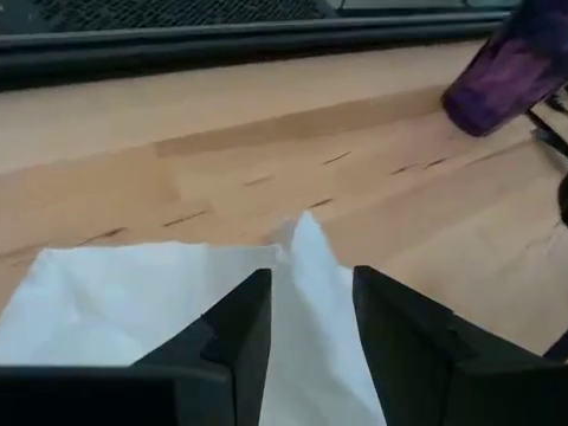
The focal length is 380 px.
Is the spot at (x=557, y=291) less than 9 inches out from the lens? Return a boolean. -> false
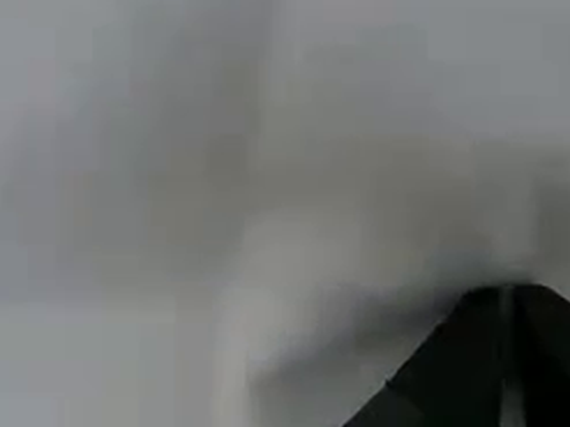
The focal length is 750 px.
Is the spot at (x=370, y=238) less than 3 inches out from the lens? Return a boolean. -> false
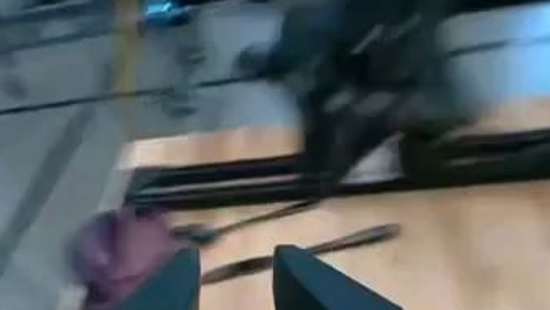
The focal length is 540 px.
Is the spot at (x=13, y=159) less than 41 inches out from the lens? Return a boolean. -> false
